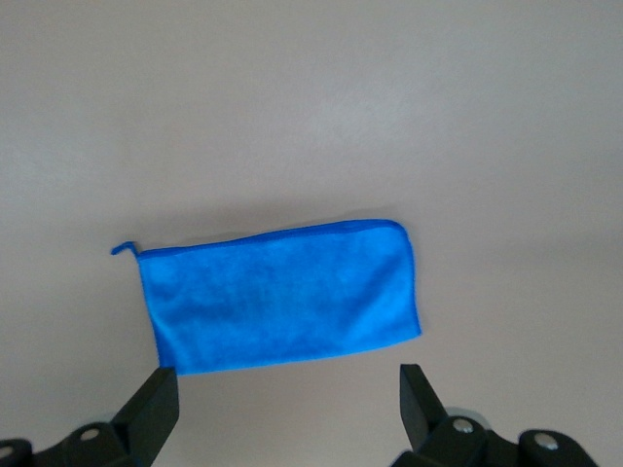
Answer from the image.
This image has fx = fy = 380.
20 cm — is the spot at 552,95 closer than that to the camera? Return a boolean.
False
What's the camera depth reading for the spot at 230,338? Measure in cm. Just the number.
41.8
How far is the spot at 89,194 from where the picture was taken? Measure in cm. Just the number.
39.0
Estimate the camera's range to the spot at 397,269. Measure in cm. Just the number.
40.0
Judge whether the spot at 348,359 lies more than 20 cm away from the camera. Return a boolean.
True
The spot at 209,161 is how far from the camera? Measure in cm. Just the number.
38.3
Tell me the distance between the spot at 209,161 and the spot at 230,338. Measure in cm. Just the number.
19.4
